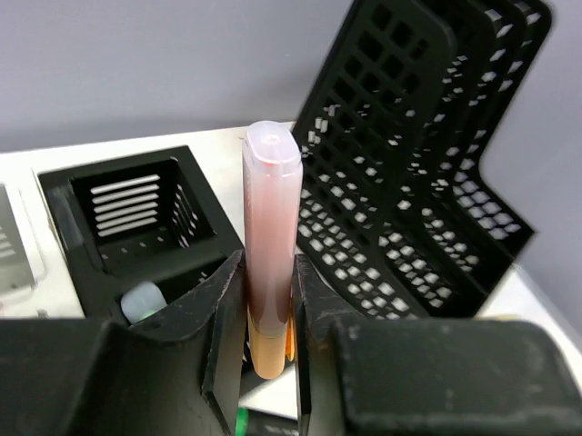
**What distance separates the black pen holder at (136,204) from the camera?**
300 millimetres

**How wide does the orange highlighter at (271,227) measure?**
16 millimetres

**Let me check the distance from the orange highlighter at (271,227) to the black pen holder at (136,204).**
231 millimetres

